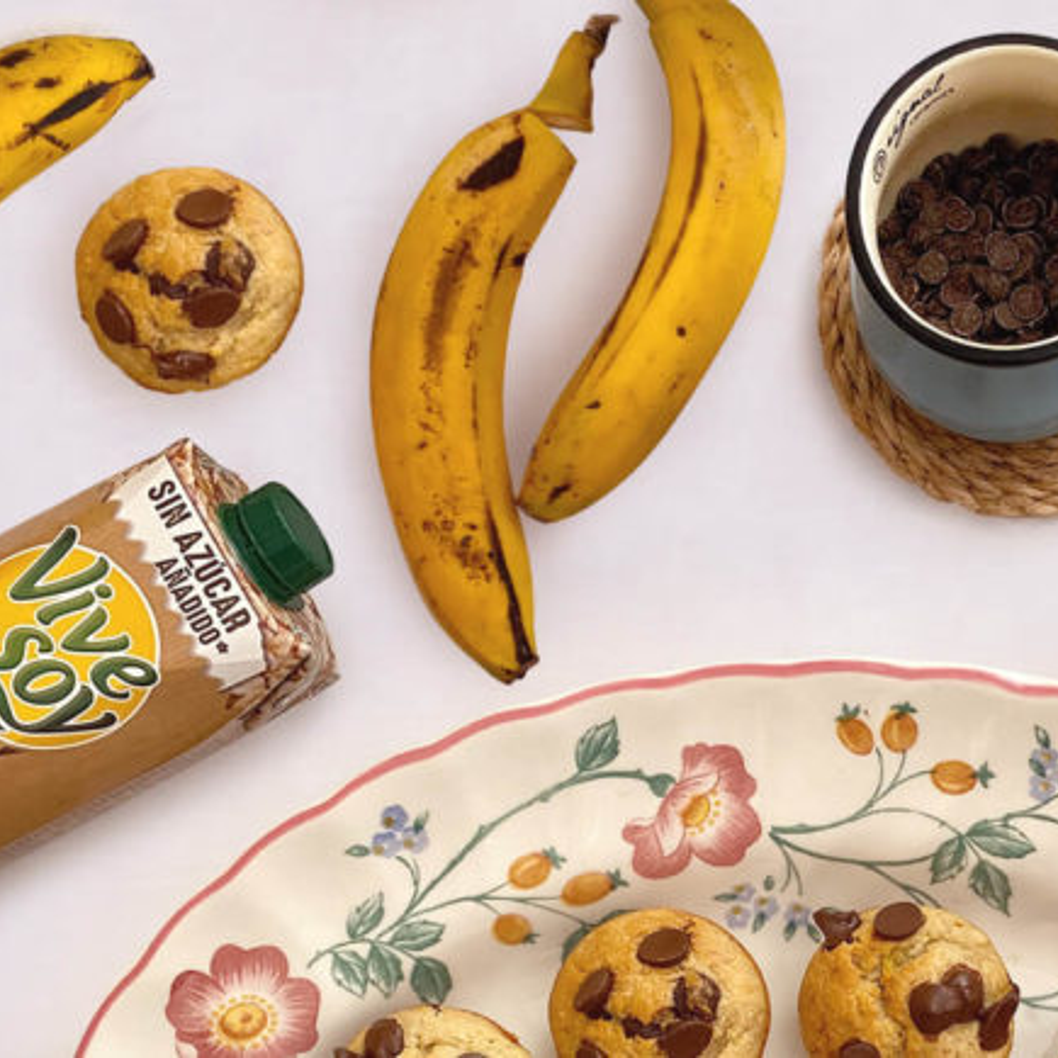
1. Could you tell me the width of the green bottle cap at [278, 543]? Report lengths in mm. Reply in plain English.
The real width of the green bottle cap at [278, 543] is roughly 31 millimeters.
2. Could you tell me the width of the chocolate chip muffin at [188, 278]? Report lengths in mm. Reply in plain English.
The real width of the chocolate chip muffin at [188, 278] is roughly 66 millimeters.
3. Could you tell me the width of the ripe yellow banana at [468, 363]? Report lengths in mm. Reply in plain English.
The real width of the ripe yellow banana at [468, 363] is roughly 39 millimeters.
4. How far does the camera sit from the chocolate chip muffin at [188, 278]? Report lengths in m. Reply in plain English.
The estimated depth of the chocolate chip muffin at [188, 278] from the camera is 0.756 meters.
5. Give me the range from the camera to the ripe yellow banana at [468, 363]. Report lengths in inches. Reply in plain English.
The ripe yellow banana at [468, 363] is at a depth of 29.7 inches.
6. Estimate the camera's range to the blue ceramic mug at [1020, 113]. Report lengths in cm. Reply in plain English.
The distance between the lens and the blue ceramic mug at [1020, 113] is 71.6 centimeters.
